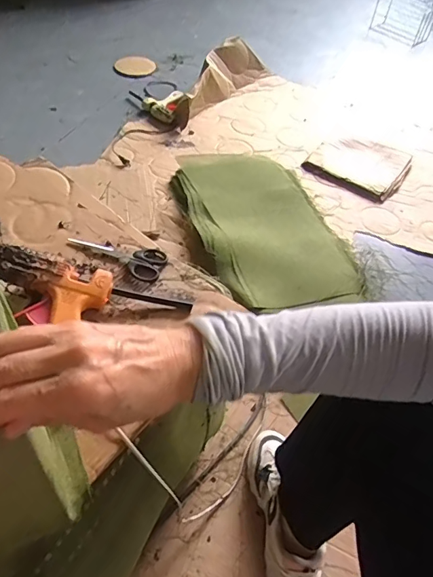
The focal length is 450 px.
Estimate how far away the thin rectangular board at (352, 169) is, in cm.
147.3
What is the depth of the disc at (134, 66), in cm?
176.2
